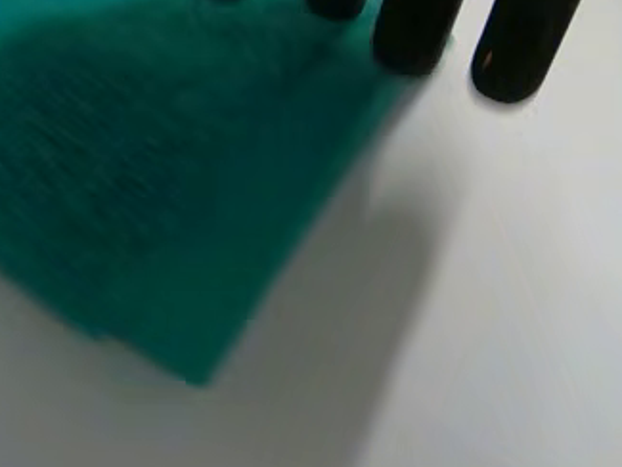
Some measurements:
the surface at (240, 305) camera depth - 15.6 cm
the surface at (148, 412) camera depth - 13.0 cm
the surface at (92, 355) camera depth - 13.2 cm
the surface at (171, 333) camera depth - 14.5 cm
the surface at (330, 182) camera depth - 19.4 cm
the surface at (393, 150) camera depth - 21.6 cm
